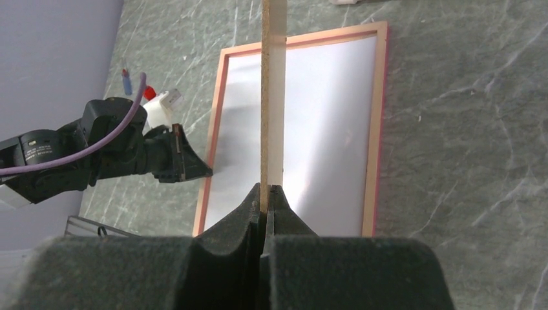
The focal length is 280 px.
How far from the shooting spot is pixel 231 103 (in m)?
0.579

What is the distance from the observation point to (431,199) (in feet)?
1.244

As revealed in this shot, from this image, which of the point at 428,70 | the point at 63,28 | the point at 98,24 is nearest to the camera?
the point at 428,70

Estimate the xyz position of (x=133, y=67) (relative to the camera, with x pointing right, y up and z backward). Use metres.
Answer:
(-0.404, 0.239, -0.772)

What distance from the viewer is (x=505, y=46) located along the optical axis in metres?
0.367

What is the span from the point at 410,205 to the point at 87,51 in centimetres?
92.7

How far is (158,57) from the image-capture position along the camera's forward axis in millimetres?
724

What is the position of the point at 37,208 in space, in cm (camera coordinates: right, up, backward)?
(-63.8, -14.6, -73.1)

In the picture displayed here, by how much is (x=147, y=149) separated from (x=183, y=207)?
0.653 ft

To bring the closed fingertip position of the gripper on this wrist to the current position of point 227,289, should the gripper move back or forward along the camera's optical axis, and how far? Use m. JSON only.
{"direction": "back", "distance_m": 0.096}

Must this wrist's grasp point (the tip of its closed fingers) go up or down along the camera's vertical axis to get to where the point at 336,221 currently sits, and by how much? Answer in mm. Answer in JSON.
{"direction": "down", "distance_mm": 86}

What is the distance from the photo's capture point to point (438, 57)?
0.404 metres

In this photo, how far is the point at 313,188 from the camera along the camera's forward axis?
0.463m

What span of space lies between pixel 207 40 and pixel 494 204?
62.2cm

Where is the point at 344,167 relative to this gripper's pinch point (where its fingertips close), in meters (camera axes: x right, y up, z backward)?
(0.109, -0.003, -0.295)

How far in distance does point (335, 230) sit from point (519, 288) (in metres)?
0.225

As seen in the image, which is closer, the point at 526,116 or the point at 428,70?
the point at 526,116

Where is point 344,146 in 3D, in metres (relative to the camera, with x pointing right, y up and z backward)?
(0.104, 0.011, -0.449)

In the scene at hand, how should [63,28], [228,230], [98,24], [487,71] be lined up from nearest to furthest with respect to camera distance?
[228,230] < [487,71] < [63,28] < [98,24]

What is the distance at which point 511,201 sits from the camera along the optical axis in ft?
1.112

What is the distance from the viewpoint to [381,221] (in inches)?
15.94

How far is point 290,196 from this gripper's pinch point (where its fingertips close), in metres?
0.336

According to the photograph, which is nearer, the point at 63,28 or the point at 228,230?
the point at 228,230

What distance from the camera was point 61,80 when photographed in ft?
2.467

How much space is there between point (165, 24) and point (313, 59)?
466 millimetres

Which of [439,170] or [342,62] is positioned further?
[342,62]

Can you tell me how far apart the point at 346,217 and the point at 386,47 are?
0.273m
